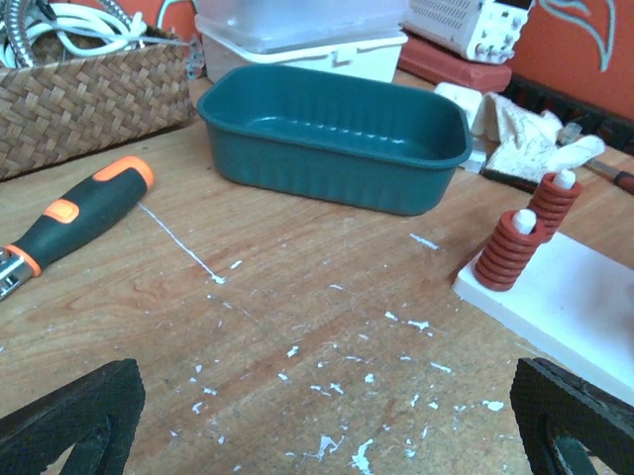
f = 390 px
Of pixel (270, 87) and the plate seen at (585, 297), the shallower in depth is the plate seen at (585, 297).
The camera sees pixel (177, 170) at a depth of three hundred seventy millimetres.
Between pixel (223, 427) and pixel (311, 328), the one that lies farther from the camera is pixel (311, 328).
